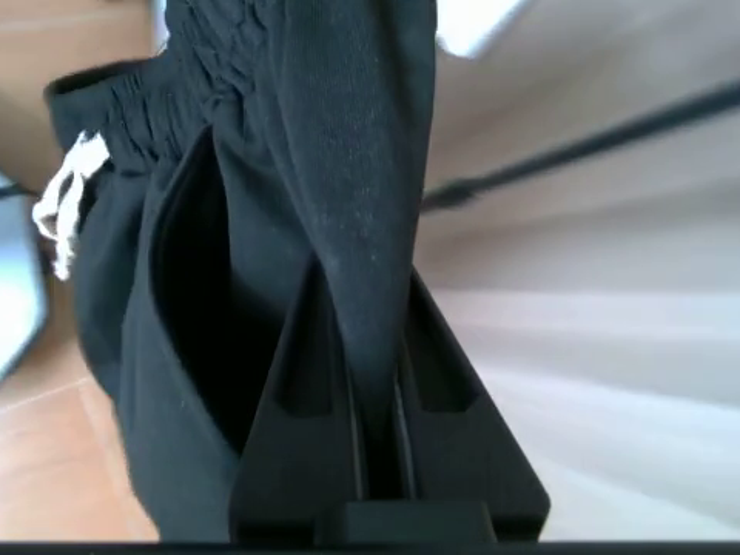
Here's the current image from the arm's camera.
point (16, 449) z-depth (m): 0.99
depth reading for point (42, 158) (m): 1.02
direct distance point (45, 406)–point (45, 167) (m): 0.53
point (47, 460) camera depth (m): 1.02
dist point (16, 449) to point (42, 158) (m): 0.64
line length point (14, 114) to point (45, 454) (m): 0.75
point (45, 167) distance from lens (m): 1.02
